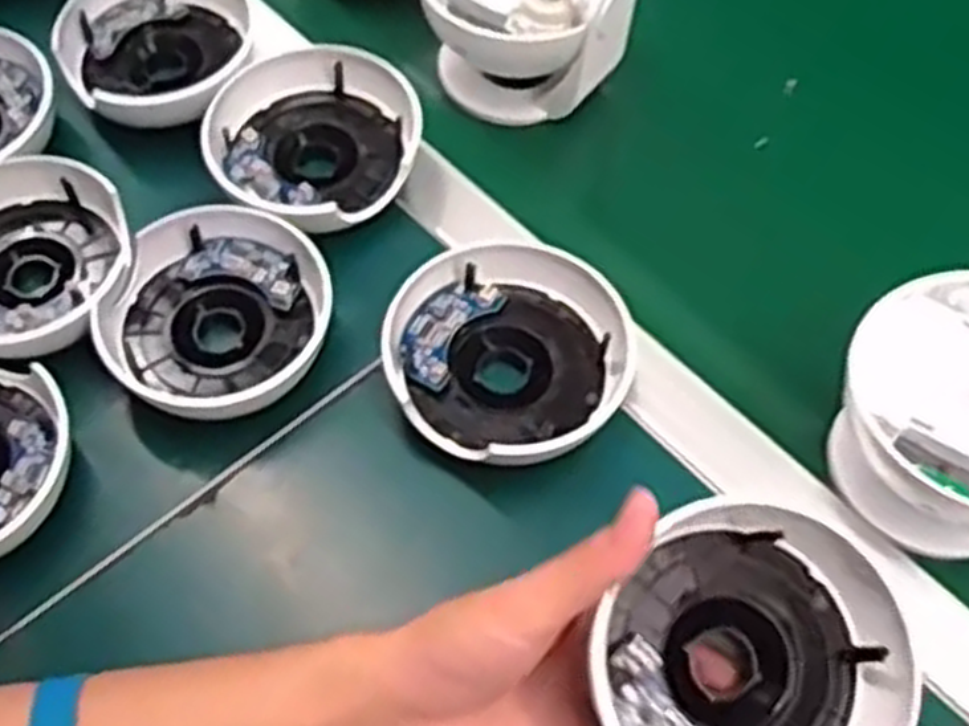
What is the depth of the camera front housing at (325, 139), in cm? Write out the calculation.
Edges: (200, 138), (422, 138)
Real size ~ 12.6 cm
Size in pixels = 422 - 200 = 222 px
Focal length ~ 1060 px
Distance = focal length * real size / size in pixels = 1060 * 12.6 / 222 = 60.2 cm
